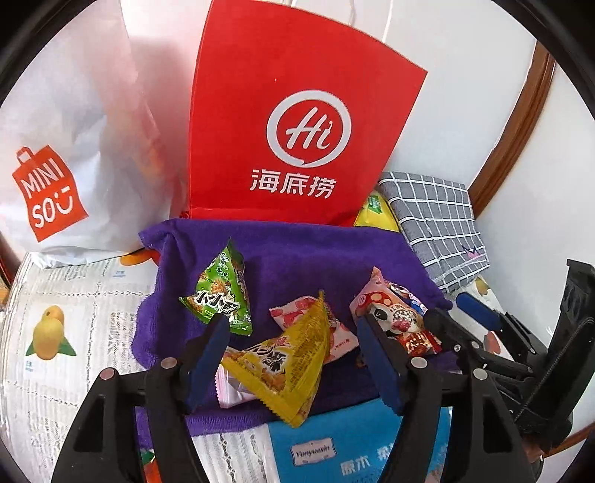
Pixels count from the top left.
the green triangular packet seen at x=223, y=294 depth estimate = 18.9 centimeters.
the yellow triangular packet seen at x=290, y=364 to the pink packet seen at x=387, y=305 straight line = 11.3 centimeters.
d(the blue box seen at x=335, y=446, the purple towel seen at x=298, y=256) = 21.6 centimeters.
the blue box seen at x=335, y=446/the pink packet seen at x=387, y=305 farther from lens = The pink packet.
measured depth of the yellow triangular packet seen at x=290, y=364 = 13.1 centimeters.
the purple towel seen at x=298, y=256 depth from viewpoint = 28.4 centimeters.
pixel x=387, y=112 camera depth = 19.0 centimeters.
